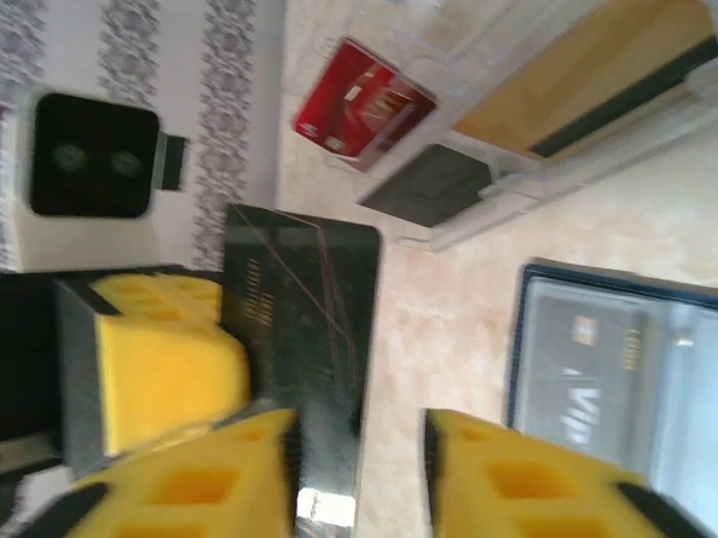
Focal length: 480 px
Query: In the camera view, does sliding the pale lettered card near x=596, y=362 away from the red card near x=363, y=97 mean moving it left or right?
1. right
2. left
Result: 1.
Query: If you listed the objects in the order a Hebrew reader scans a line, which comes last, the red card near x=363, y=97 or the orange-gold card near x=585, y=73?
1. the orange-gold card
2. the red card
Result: 2.
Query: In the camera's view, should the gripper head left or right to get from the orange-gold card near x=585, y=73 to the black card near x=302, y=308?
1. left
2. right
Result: 1.
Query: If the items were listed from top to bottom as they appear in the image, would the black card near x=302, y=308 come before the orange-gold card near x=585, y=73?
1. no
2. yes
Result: 1.
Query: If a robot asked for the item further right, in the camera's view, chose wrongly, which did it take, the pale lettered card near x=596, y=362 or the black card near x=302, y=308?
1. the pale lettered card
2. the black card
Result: 2.
